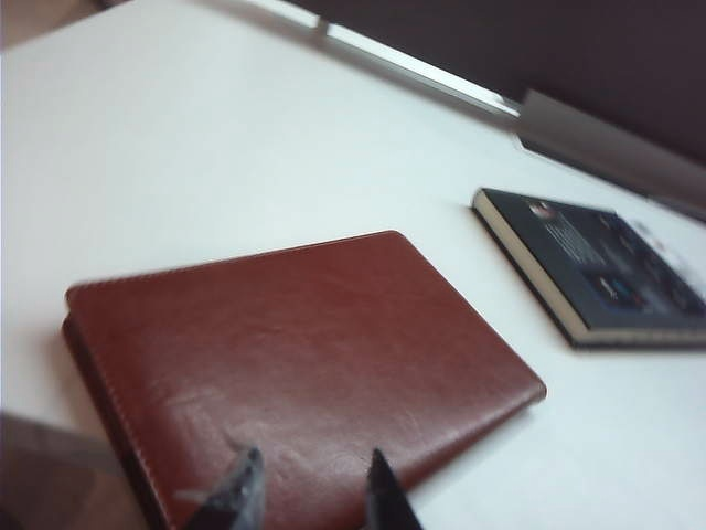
Input: To drag a selection box from the center of the red book near (299, 353) to the center of the black book near (601, 271) in top-origin pixel coordinates, would the y displacement be positive or negative?
Output: negative
Input: Towing the black book near (601, 271) and the red book near (299, 353) away from the lens together, is the black book near (601, 271) the trailing one?
Output: no
Input: Moving at the same steady speed straight from the camera, which could the gripper reach last, the red book near (299, 353) or the black book near (601, 271)?
Output: the black book
Input: If the two vertical halves of the frame changed places, would the black book near (601, 271) be found to the right of the centre line?
Output: no
Input: From the camera's view, which way should the red book near (299, 353) be slid if it is meant to get closer to the black book near (601, 271) sideways: right or left?
Output: right
